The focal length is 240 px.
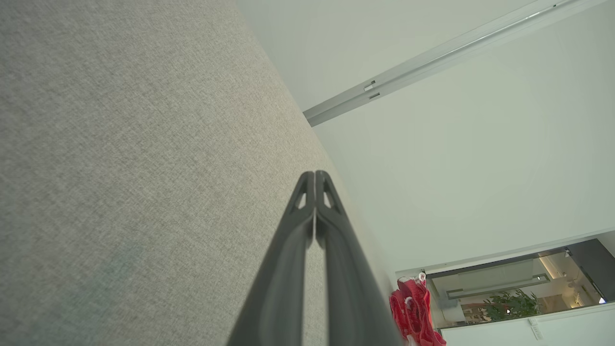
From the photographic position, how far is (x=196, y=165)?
18.2 centimetres

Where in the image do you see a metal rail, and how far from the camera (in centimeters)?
(432, 57), 65.7 centimeters

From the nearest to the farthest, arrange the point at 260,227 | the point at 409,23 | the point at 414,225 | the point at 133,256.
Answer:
the point at 133,256 → the point at 260,227 → the point at 409,23 → the point at 414,225

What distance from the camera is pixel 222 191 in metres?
0.195

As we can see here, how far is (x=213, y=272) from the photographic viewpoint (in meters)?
0.167

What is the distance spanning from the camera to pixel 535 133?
0.753 meters

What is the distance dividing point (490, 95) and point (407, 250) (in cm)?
77.4

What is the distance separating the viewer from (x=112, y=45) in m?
0.154

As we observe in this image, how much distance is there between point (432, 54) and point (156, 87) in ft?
2.326

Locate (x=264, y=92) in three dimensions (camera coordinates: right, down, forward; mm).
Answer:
(-62, -96, 319)

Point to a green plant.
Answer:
[509, 305]

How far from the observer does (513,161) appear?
2.679 feet

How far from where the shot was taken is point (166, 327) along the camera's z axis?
0.133 meters

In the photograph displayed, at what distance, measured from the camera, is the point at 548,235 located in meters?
0.987

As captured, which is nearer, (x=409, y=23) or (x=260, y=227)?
(x=260, y=227)

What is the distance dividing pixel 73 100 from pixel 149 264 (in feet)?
0.341

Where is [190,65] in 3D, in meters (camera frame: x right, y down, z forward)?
(-0.109, -0.089, 0.211)

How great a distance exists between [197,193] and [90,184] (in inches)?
2.56
